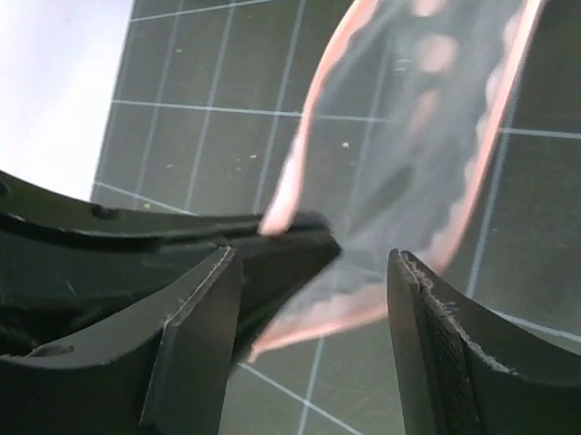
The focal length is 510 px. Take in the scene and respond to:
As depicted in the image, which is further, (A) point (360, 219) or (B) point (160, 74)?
(B) point (160, 74)

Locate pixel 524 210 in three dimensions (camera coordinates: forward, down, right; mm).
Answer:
(286, -4, 135)

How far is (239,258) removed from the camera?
0.147 metres

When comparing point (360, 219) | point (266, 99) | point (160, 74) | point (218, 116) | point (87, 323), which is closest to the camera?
point (87, 323)

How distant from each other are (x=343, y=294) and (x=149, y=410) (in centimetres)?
12.9

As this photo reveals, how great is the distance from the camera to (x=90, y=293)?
0.464 feet

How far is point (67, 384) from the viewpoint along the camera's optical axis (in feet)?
0.169

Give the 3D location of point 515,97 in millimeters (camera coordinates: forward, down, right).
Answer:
(297, -73, 136)

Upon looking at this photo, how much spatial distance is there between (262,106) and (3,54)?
1.223 ft

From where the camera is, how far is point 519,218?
28.7cm

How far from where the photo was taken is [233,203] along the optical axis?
1.544 feet

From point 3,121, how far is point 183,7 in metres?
0.267

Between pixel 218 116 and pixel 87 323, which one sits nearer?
pixel 87 323

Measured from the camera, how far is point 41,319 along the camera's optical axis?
13.4 cm

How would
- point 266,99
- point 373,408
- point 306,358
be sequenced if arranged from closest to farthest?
point 373,408, point 306,358, point 266,99

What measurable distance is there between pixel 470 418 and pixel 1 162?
0.697 m

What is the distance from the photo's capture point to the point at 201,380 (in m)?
0.107

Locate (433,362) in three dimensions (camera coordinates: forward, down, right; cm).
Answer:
(9.1, 2.6, 2.6)

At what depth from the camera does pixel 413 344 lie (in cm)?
10.9

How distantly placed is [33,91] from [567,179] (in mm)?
625

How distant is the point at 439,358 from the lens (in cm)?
8.7

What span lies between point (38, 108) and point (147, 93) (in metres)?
0.160
